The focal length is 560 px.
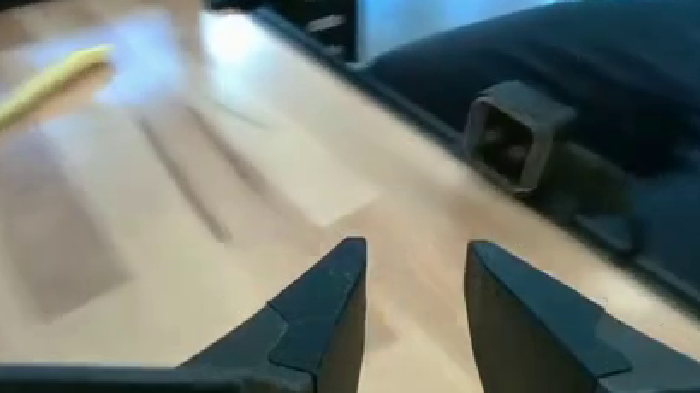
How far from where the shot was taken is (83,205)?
0.308m

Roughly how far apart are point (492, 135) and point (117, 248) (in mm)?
203

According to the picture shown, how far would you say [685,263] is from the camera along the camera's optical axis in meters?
0.288

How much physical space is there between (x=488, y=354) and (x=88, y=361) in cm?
20.3

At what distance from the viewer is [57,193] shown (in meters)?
0.315

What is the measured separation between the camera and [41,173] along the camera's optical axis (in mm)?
327

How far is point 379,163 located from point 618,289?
0.146m

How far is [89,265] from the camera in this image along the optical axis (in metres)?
0.276

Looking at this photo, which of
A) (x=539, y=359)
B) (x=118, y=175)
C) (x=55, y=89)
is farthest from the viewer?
(x=55, y=89)

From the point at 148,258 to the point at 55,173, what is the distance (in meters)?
0.097

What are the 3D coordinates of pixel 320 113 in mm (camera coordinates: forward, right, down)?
(370, -19, -56)

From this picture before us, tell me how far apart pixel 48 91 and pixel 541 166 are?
1.088ft

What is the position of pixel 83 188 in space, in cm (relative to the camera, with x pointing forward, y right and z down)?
(31.7, -15.1, -0.5)

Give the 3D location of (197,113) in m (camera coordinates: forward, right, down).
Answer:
(0.371, -0.101, -0.056)

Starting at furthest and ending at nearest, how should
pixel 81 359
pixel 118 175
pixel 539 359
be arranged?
pixel 118 175 → pixel 81 359 → pixel 539 359

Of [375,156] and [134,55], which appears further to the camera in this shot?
[134,55]

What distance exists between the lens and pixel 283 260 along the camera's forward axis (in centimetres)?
27.7

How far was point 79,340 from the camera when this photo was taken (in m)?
0.245

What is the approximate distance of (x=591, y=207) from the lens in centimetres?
28.2

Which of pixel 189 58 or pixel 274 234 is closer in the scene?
pixel 274 234

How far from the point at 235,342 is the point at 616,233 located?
268 mm

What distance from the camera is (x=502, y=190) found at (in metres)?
0.310
